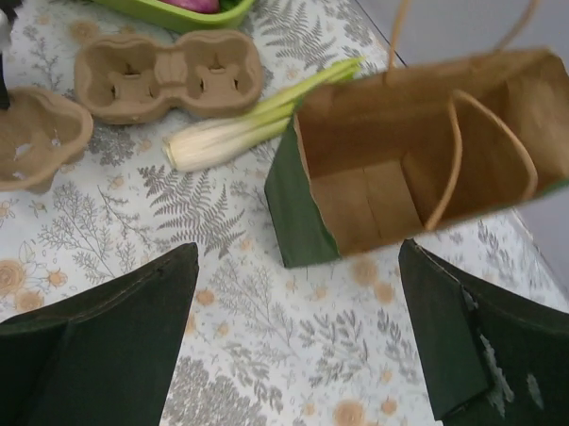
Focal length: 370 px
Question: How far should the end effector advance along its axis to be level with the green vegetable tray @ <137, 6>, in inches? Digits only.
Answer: 15.5

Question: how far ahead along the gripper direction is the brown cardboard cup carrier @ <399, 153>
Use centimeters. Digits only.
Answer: 28.7

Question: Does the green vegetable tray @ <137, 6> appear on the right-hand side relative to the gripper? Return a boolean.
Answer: False

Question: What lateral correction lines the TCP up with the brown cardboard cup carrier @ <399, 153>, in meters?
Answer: right: 0.129

